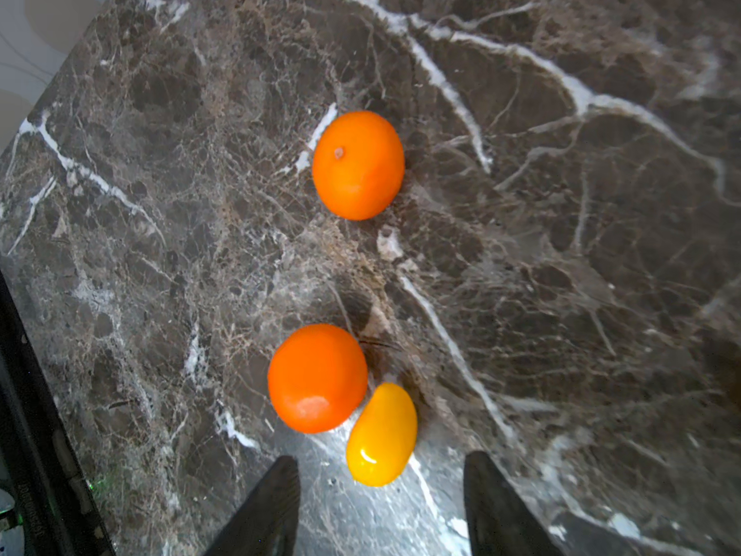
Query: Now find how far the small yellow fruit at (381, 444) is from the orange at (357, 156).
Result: 110 millimeters.
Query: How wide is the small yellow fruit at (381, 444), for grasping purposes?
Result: 25 millimeters.
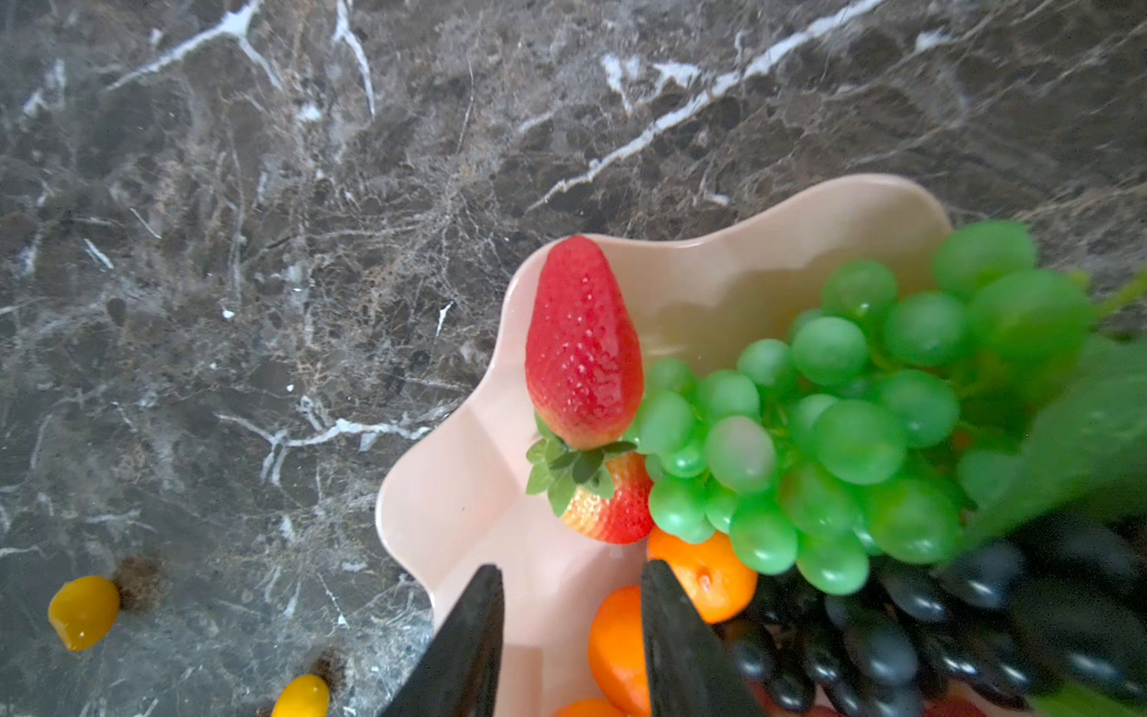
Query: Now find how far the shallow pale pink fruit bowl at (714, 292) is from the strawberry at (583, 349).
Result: 62 millimeters.
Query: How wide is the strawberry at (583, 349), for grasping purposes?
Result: 33 millimeters.
